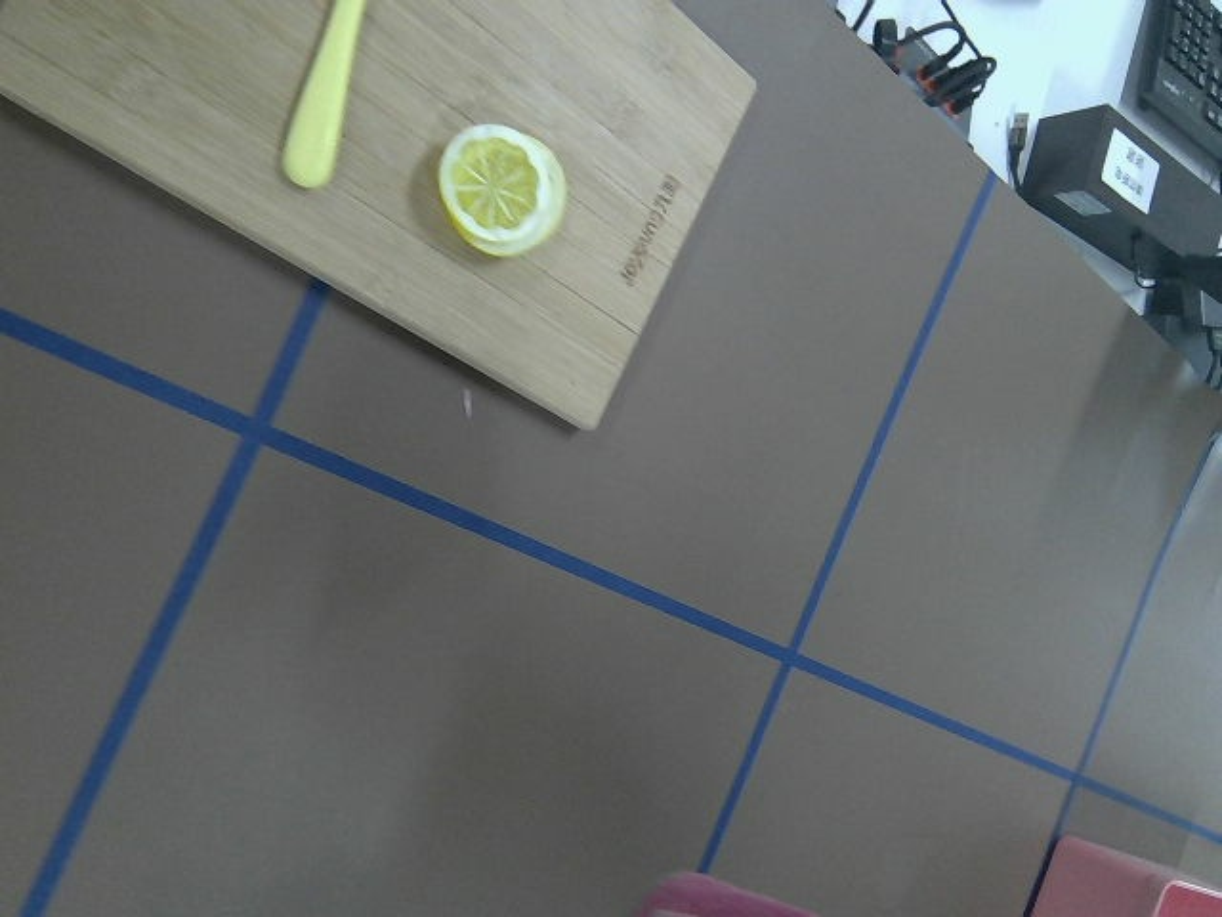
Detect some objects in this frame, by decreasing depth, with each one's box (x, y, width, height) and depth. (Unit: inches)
- black keyboard: [1140, 0, 82, 160], 35.9 in
- black power supply box: [1022, 105, 200, 174], 31.5 in
- wooden cutting board: [0, 0, 754, 428], 20.2 in
- lemon half: [439, 124, 128, 132], 18.0 in
- yellow-green knife: [283, 0, 84, 189], 16.7 in

